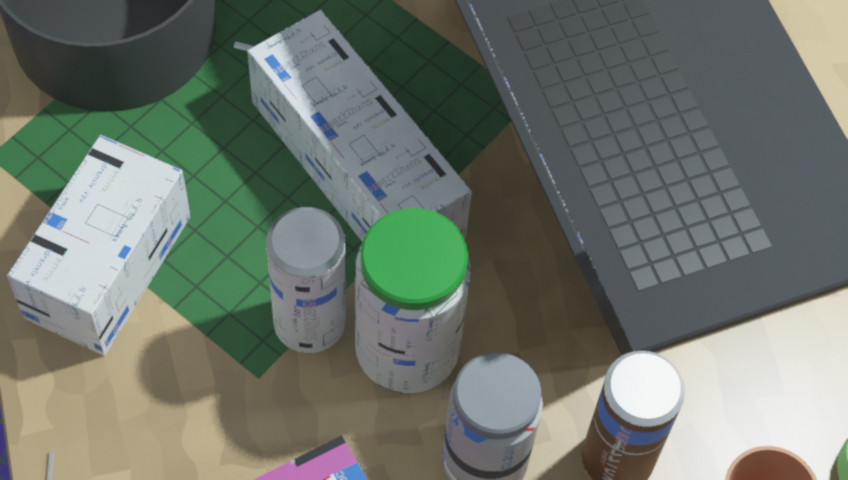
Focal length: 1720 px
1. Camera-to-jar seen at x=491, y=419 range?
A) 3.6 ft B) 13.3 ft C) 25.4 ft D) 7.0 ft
A
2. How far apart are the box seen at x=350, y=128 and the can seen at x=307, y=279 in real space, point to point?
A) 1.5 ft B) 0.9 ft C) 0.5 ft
C
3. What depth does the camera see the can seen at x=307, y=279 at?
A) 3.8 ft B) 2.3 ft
A
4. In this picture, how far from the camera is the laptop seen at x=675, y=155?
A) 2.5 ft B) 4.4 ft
B
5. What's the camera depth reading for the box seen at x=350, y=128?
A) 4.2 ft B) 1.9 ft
A
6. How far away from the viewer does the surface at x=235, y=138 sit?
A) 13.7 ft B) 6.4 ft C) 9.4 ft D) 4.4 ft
D
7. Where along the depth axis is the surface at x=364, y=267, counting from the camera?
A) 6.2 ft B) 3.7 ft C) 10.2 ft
B
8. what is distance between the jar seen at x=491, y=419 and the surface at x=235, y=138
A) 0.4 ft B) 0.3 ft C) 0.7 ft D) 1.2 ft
D
